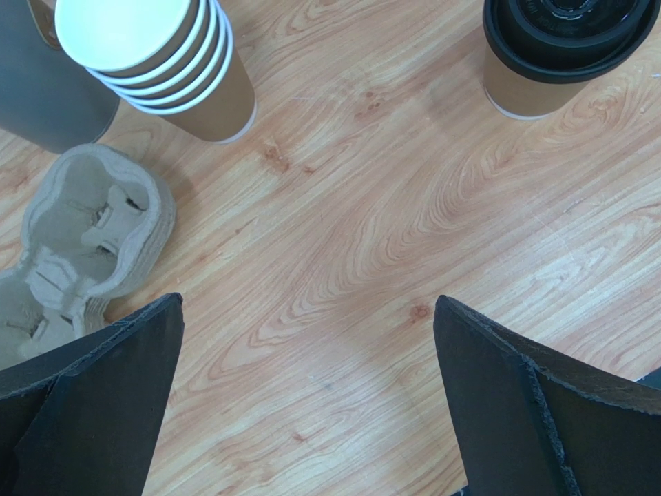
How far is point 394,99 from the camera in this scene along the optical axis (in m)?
0.361

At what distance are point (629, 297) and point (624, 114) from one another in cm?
13.2

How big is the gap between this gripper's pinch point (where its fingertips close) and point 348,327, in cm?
19.8

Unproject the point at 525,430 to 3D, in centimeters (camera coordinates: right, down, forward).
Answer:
(3.8, 3.5, 8.7)

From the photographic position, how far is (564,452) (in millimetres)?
75

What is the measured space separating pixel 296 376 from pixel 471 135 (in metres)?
0.228

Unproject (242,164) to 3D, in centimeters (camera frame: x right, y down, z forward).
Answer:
(-7.5, -7.1, 37.6)

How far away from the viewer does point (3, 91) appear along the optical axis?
31.1 centimetres

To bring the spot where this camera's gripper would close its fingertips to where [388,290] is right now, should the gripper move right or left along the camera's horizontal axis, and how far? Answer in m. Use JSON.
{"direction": "right", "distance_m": 0.051}

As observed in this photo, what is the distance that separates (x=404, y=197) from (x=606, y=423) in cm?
29.2

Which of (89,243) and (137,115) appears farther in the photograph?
(137,115)

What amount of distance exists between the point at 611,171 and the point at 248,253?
0.276 meters

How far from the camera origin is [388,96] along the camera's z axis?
362 mm

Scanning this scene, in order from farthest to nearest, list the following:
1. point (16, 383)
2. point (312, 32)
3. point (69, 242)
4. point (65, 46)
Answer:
1. point (312, 32)
2. point (69, 242)
3. point (65, 46)
4. point (16, 383)

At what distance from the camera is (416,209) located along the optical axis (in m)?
0.346

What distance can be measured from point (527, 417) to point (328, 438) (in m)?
0.272

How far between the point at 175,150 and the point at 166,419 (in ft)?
0.748

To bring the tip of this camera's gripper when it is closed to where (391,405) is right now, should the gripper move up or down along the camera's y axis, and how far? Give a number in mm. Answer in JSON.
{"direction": "down", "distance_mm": 95}

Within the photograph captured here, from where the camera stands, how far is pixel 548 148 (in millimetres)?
335

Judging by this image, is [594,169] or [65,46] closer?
[65,46]

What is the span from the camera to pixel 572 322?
0.316m

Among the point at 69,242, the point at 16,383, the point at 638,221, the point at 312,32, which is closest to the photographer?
the point at 16,383

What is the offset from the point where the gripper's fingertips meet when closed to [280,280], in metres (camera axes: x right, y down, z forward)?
(-0.033, 0.006, 0.207)

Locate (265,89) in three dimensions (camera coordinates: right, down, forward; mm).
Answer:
(-56, -135, 382)

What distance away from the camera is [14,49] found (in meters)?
0.299

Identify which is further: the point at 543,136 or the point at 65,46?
the point at 543,136

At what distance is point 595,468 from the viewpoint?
6.7cm
